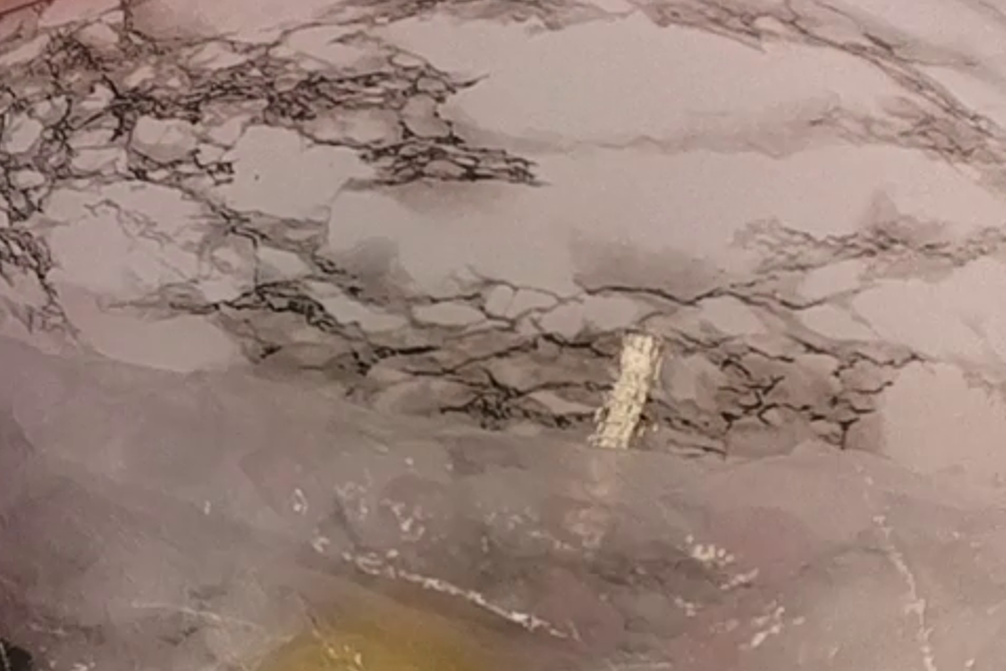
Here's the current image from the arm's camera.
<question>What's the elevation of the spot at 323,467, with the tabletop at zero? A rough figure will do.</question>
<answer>Approximately 0 inches</answer>
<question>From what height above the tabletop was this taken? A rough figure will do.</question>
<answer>Approximately 9 inches</answer>
